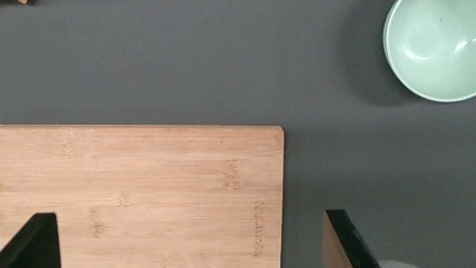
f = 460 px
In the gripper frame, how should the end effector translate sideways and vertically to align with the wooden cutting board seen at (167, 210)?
53 millimetres left, 131 millimetres down
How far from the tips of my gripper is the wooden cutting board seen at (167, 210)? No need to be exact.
373 millimetres
